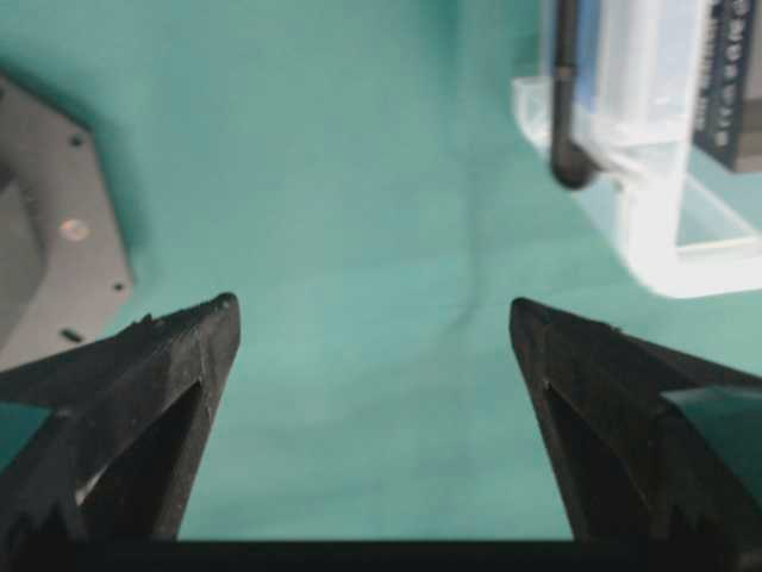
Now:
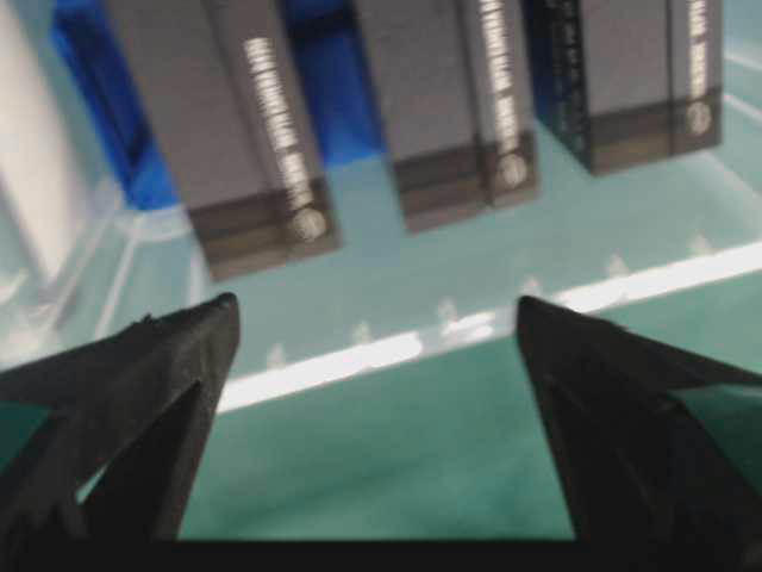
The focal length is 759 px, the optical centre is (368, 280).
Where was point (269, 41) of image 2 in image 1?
out of view
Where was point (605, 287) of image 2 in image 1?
out of view
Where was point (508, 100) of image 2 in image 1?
out of view
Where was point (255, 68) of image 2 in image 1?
out of view
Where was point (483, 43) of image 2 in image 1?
out of view
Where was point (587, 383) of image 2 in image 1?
on the gripper
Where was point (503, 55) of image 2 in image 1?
out of view
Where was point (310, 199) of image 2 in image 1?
out of view
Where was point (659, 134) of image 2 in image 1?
out of view
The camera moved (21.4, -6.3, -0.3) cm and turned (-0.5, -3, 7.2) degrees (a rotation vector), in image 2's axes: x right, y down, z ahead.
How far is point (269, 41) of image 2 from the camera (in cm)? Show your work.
Match in image 1: out of view, so can't triangulate
Depth ~ 25.3 cm
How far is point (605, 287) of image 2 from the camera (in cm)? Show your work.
Match in image 1: out of view, so can't triangulate
Depth ~ 25.8 cm
